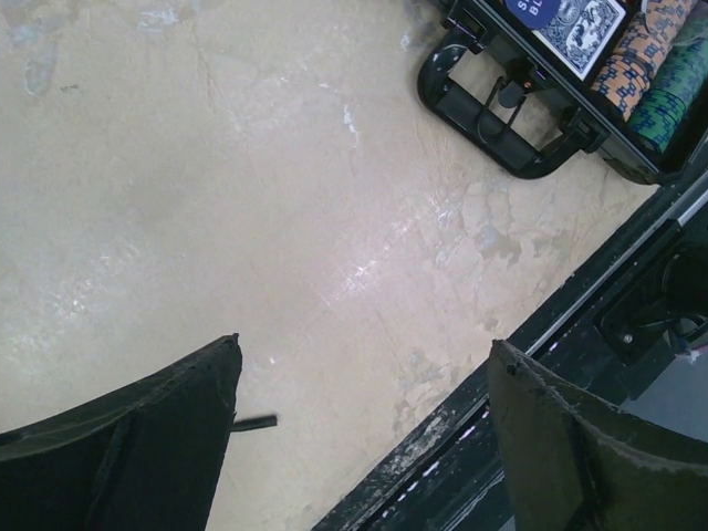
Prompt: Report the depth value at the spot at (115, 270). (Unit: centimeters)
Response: Roughly 32.8 centimeters.

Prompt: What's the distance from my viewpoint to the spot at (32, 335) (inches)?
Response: It's roughly 12.7 inches from the lens.

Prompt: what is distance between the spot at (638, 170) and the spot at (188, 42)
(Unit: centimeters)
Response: 35.3 centimeters or so.

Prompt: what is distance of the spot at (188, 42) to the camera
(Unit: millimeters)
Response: 310 millimeters, roughly.

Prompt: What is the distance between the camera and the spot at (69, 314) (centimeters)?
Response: Roughly 32.6 centimeters.

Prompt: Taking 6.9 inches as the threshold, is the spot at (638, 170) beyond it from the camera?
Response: Yes

